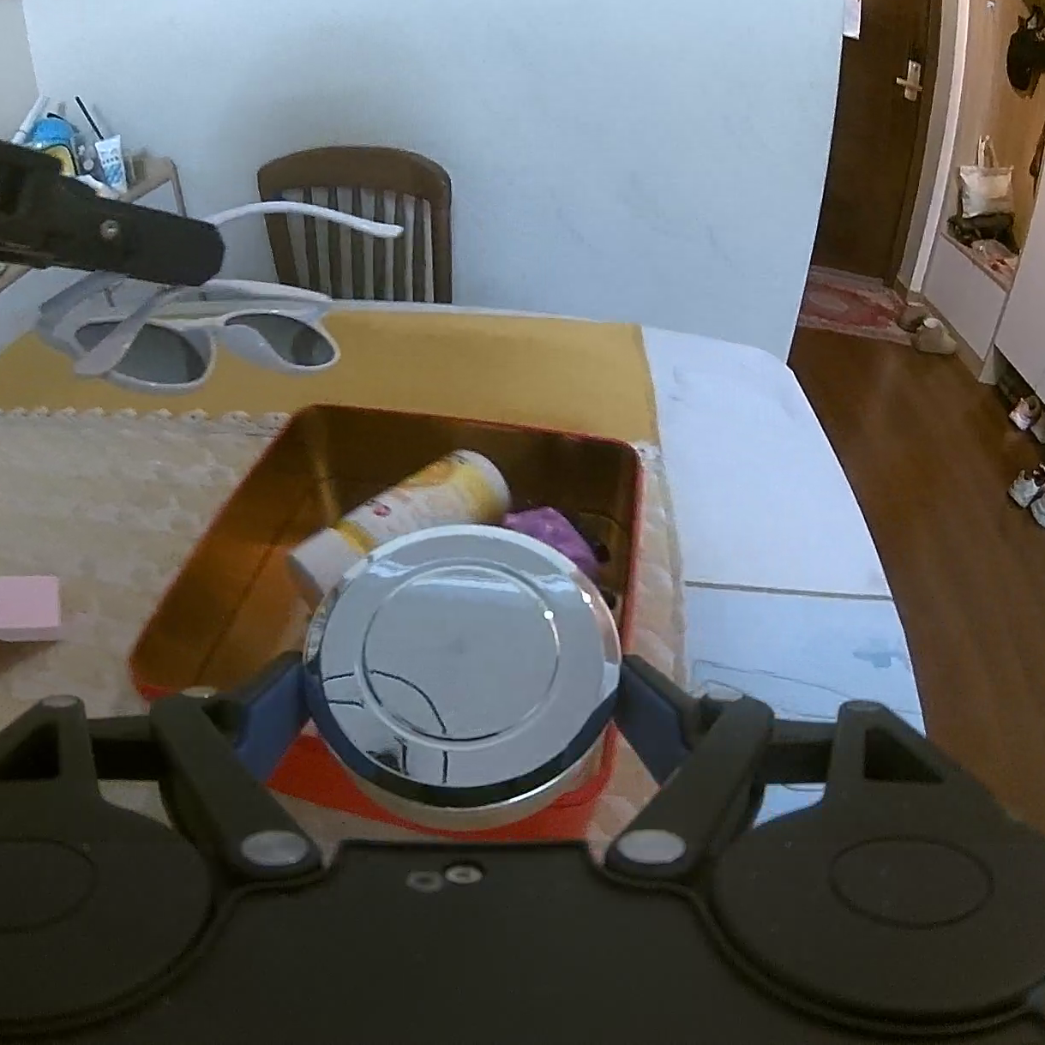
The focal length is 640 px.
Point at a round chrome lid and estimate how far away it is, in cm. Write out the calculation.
Pixel: (462, 656)
Opposite edges: (307, 667), (618, 667)
Size in the image = 618 - 307 = 311 px
Real size ≈ 6.0 cm
Distance from the camera = focal length · real size / size in the image = 640 · 6.0 / 311 = 12.3 cm
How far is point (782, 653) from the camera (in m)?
0.285
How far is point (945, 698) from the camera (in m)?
1.005
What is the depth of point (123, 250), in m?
0.133
